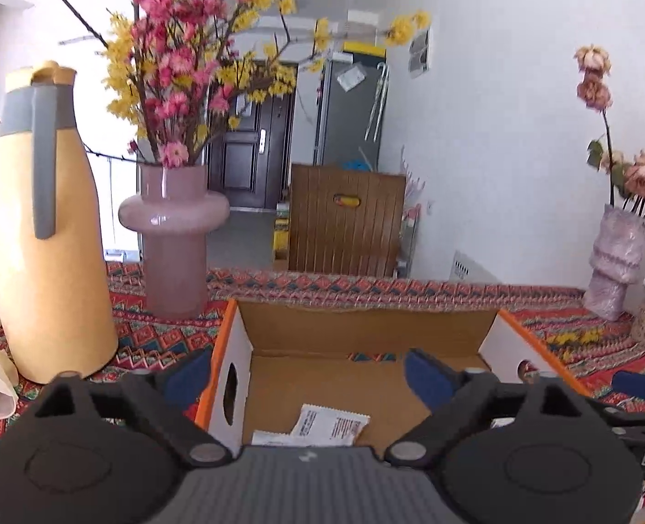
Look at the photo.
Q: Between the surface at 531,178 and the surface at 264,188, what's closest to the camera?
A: the surface at 531,178
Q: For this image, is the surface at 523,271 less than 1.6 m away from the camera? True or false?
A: true
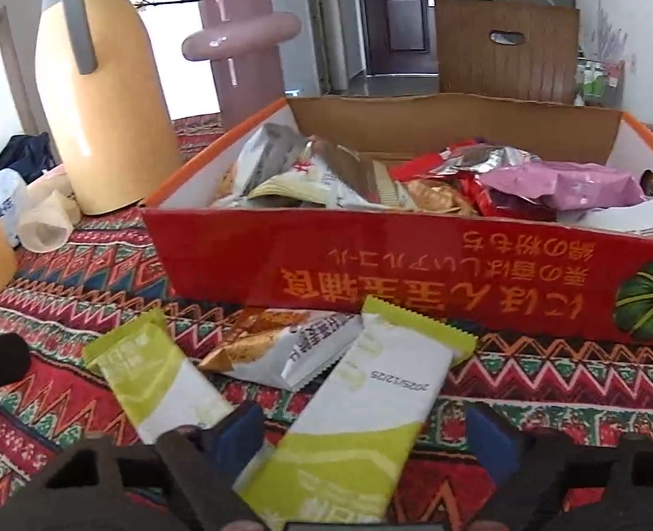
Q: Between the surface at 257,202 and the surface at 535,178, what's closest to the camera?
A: the surface at 535,178
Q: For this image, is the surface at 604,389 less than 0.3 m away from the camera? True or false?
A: true
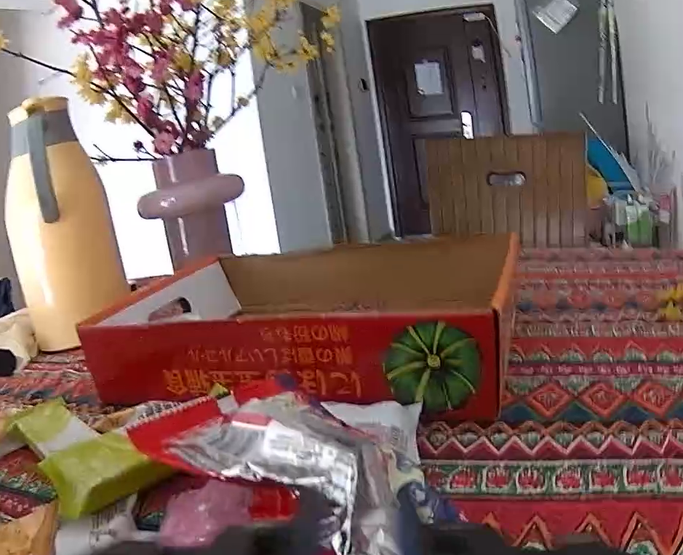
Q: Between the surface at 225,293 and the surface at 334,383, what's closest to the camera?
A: the surface at 334,383
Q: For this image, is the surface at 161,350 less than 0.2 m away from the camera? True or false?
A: false
